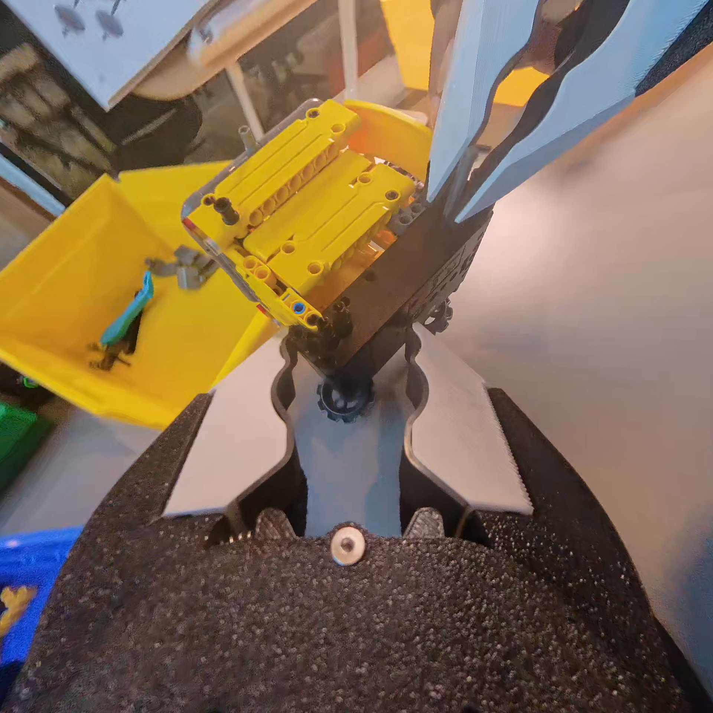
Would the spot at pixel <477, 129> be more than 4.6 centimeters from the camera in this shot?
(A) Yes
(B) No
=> (A)
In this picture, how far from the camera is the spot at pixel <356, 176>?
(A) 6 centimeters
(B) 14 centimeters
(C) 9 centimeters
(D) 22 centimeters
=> (B)
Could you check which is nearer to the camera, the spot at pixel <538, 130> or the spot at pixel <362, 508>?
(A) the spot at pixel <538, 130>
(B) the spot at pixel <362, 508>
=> (A)
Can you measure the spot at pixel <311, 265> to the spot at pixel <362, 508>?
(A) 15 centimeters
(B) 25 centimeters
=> (A)
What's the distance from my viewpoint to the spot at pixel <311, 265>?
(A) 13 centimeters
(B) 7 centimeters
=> (A)
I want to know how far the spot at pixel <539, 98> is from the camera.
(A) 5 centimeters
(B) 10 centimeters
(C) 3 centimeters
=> (B)
